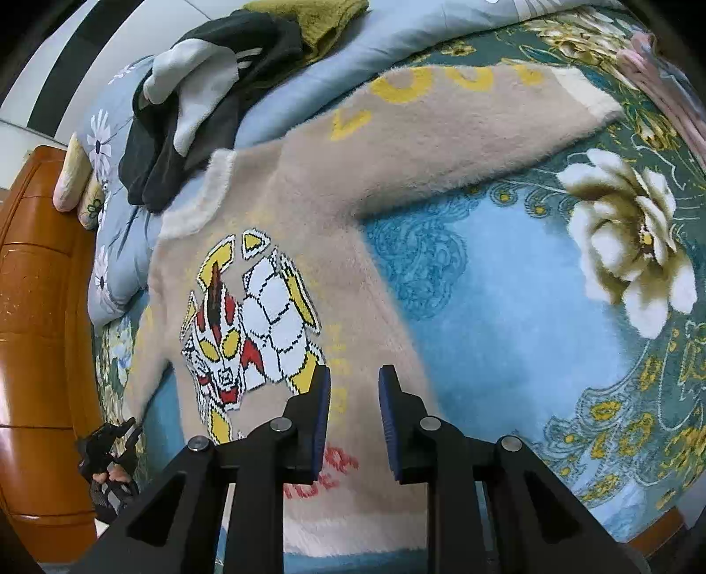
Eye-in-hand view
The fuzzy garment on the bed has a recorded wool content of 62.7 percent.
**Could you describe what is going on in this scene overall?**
A fuzzy beige sweater with a cartoon-like character on the front is spread out on a bed with blue and teal floral bedding. Other clothes and pale blue bedding are piled near the top, beside a brown headboard. Black gripper jaws reach in from the bottom, and a hand with another black device is at the lower left.

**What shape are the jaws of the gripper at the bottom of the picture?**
They are straight, narrow prongs that taper toward the tips.

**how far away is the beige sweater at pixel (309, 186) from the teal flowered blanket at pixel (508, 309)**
19.9 cm

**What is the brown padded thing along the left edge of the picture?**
A bed headboard

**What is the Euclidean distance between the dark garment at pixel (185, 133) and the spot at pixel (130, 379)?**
44.4 cm

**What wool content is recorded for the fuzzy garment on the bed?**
Its recorded wool content is 62.7 percent.

